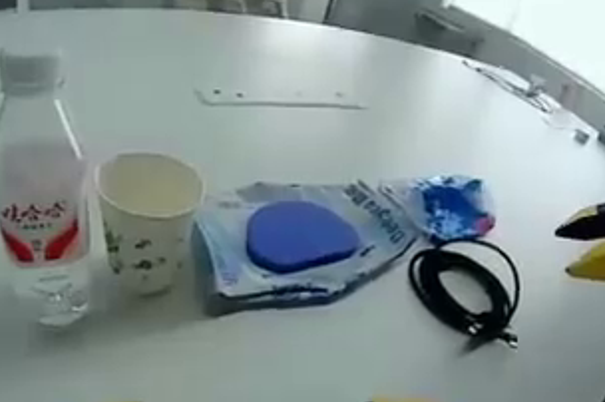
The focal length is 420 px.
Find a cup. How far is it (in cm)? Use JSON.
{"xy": [150, 192], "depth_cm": 28.7}
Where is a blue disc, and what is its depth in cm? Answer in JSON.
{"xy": [291, 235], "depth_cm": 36.2}
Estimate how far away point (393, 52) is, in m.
1.22
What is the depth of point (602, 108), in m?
1.82
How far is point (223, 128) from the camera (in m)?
0.52
